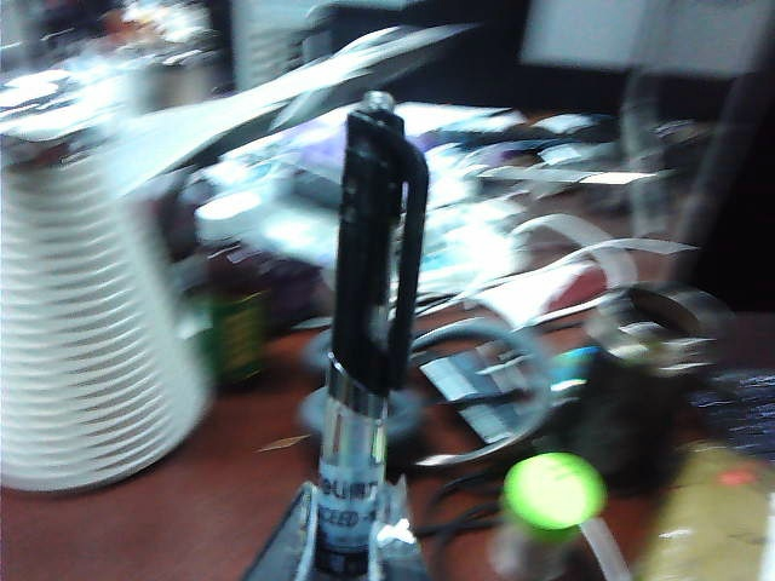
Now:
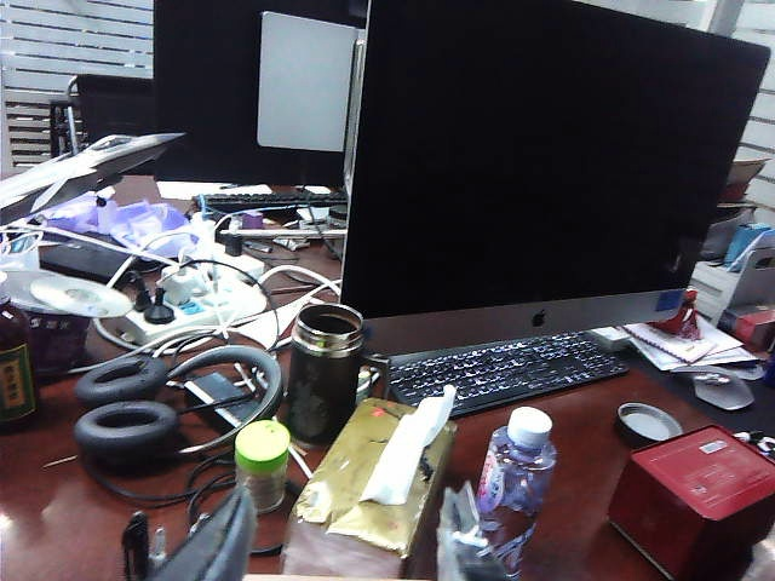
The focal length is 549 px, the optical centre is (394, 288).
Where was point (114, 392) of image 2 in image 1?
hidden
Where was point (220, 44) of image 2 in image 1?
out of view
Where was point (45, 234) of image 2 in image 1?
[280, 164]
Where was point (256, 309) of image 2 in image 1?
[502, 271]
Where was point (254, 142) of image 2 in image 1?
[515, 57]
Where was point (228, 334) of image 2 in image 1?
[471, 301]
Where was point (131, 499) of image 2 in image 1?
hidden
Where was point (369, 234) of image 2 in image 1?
[738, 183]
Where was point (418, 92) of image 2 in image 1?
out of view
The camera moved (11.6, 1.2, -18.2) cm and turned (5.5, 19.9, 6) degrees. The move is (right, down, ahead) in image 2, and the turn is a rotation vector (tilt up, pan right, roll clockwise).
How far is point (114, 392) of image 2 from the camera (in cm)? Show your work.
Match in image 1: hidden, so can't triangulate
Depth by eye: about 60.8 cm
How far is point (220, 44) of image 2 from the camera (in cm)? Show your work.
Match in image 1: out of view, so can't triangulate
Depth by eye: about 98.2 cm
